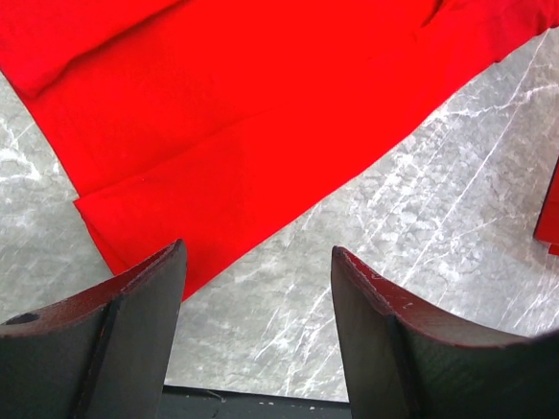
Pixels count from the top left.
**Depth of the red cloth at (255, 91) from the viewer?
a) 28.2 centimeters
b) 53.2 centimeters**
a

**Please tell me the depth of pixel (480, 317) as seen from the camera.
a) 24.8 centimeters
b) 17.2 centimeters
c) 51.9 centimeters
d) 35.9 centimeters**
c

**Please determine whether pixel (479, 124) is closer to the camera than pixel (522, 197).
a) Yes
b) No**
a

**Distance, the red cloth at (255, 91) to pixel (301, 87)?
a) 4.2 centimeters
b) 8.6 centimeters**
a

**Camera-to-pixel (449, 240) range?
a) 83.6 centimeters
b) 24.2 centimeters
c) 155.3 centimeters
d) 45.0 centimeters**
d

**What's the as-the-crow-flies distance from pixel (449, 240) to pixel (266, 130)?
a) 57.4 centimeters
b) 20.0 centimeters
c) 28.4 centimeters
d) 40.4 centimeters**
c

